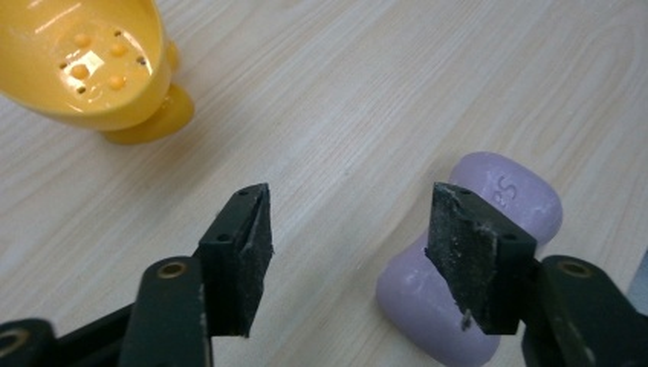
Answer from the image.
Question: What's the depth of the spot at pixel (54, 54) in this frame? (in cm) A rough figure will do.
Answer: 14

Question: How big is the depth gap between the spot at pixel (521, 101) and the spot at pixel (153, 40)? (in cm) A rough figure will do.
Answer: 5

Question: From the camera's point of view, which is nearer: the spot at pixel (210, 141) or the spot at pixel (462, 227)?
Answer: spot at pixel (462, 227)

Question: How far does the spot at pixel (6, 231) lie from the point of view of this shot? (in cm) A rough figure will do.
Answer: 16

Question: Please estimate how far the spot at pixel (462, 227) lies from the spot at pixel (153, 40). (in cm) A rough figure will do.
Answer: 14

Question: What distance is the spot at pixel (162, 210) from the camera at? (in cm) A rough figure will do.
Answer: 16

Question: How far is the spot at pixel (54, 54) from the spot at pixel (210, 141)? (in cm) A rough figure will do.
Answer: 7

